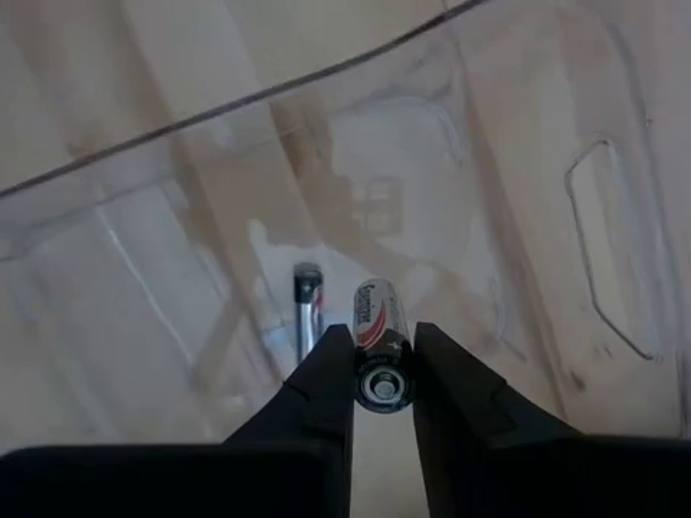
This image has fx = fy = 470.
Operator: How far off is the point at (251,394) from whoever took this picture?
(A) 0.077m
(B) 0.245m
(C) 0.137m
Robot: (B) 0.245m
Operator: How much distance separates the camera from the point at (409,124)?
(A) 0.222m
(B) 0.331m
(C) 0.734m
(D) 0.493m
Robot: (A) 0.222m
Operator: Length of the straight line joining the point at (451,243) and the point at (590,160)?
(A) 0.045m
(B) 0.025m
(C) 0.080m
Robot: (C) 0.080m
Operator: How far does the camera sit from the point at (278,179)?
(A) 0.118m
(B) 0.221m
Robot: (B) 0.221m
